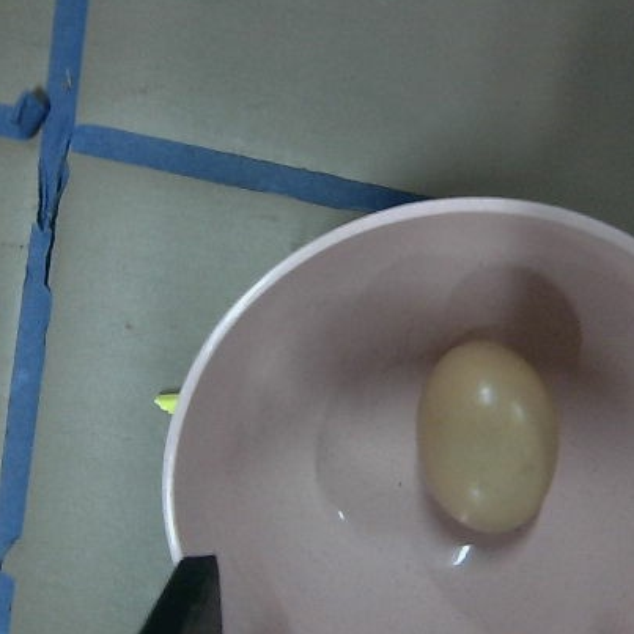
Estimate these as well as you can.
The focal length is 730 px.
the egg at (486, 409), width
Approximately 0.042 meters.

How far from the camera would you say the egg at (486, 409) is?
Approximately 0.212 meters.

